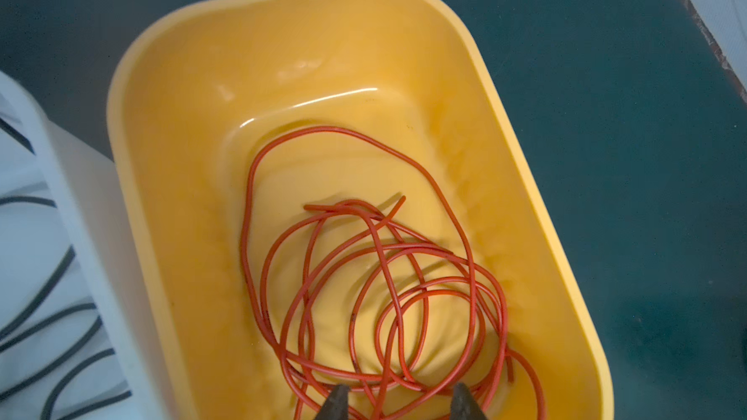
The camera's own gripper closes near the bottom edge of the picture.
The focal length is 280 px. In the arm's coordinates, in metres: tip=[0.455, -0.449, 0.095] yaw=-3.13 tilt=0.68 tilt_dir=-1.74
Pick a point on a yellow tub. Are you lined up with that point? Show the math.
Yellow tub: pixel (174, 152)
Where the gripper would land if lowered vertically: (376, 361)
Offset right in the picture ≈ -0.101 m
Offset up in the picture ≈ 0.098 m
Picture right, in the arm's axes = (cos(yaw), sin(yaw)) = (cos(-3.13), sin(-3.13)) = (-1.000, -0.012)
Picture up, in the arm's axes = (-sin(yaw), cos(yaw)) = (0.012, -1.000)
Move = offset right × picture right + offset up × picture up = -0.101 × (-1.000, -0.012) + 0.098 × (0.012, -1.000) = (0.102, -0.097) m
Target = tip + move = (0.455, -0.449) + (0.102, -0.097) = (0.557, -0.546) m
Distance to move = √(0.102² + (-0.097)²) = 0.141 m
Lined up (within 0.02 m)? 0.141 ≥ 0.02, so no
